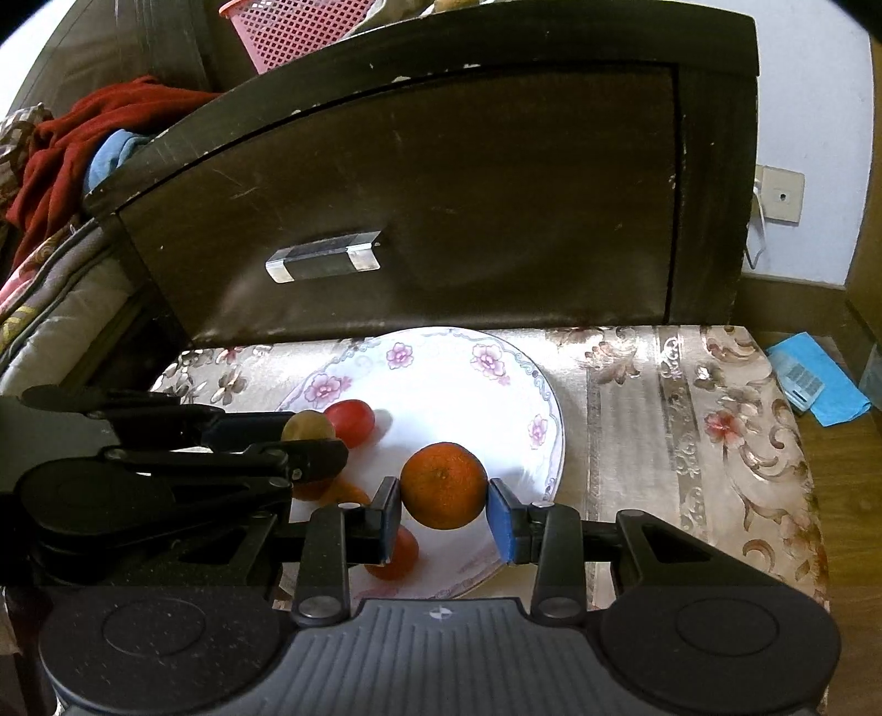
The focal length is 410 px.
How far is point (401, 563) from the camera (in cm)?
16.8
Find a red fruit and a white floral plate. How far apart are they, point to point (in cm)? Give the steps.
Red fruit: at (353, 421), depth ≈ 23.4 cm
White floral plate: at (473, 385), depth ≈ 24.4 cm
Difference across the image ≈ 7.4 cm
Depth difference = 24.4 − 23.4 = 1.0 cm
Total distance = √(difference across the image² + depth difference²) = √(7.4² + 1.0²) = 7.5 cm
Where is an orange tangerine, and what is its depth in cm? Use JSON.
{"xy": [444, 485], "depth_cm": 13.0}
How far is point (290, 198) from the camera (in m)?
0.24
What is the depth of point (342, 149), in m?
0.20
